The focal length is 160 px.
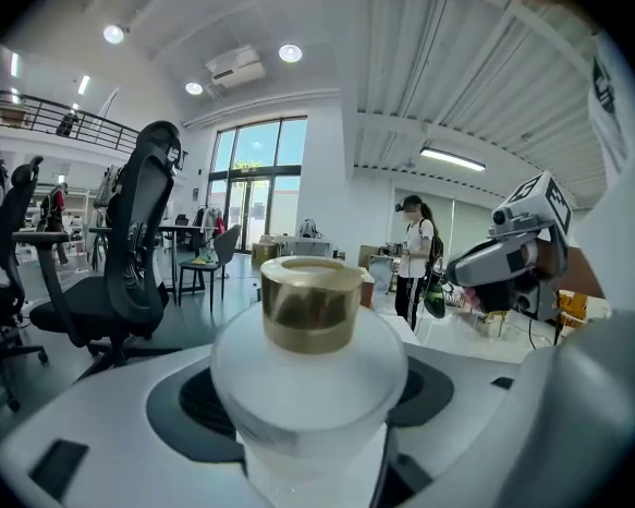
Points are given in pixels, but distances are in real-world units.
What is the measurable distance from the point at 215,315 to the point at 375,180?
404.7cm

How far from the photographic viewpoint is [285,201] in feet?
14.106

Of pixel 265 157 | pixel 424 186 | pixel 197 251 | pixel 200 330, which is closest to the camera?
pixel 200 330

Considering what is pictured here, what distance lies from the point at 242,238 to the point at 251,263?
140.5cm

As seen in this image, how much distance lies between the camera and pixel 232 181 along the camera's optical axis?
442.4cm

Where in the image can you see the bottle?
[306,362]

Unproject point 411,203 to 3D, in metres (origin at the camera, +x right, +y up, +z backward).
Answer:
(0.931, 0.506, -1.487)

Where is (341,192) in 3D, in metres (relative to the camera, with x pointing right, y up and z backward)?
(0.580, 1.479, -3.804)

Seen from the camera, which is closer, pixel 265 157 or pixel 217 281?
pixel 217 281

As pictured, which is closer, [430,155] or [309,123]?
[430,155]

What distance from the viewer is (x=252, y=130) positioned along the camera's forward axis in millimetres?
4203

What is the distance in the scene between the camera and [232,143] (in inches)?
168.81

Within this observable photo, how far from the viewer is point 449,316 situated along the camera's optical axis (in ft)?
7.786

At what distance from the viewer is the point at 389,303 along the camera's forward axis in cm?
282.0

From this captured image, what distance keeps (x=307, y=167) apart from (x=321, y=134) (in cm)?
97.7

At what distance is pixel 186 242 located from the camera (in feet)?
13.753

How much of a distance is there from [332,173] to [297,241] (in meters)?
1.909

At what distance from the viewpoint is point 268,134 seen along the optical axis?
163.84 inches
